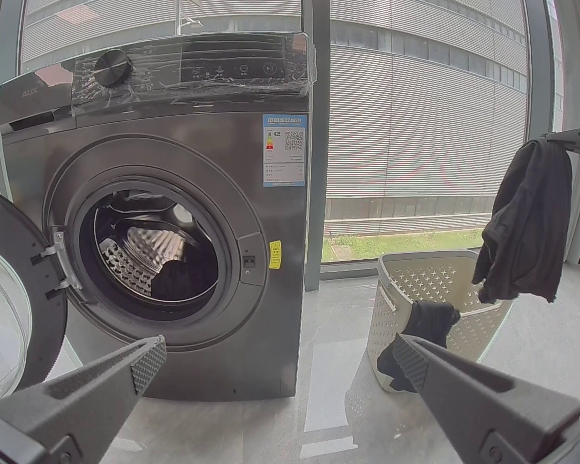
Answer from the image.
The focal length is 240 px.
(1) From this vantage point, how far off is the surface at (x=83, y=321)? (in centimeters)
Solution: Around 43 centimeters.
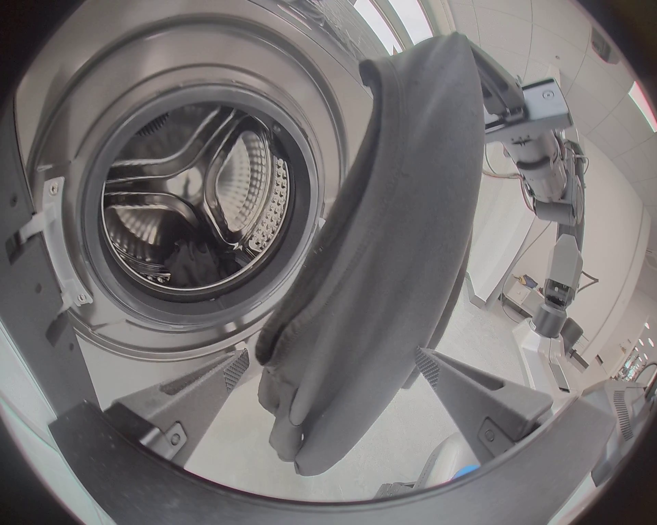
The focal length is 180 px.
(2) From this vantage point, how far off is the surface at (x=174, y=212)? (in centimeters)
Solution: Around 34 centimeters.
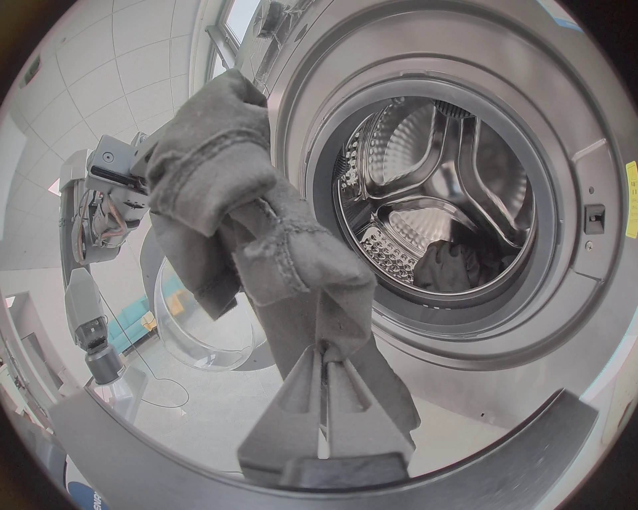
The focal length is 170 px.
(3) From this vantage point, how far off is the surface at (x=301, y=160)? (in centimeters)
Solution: Around 24 centimeters.
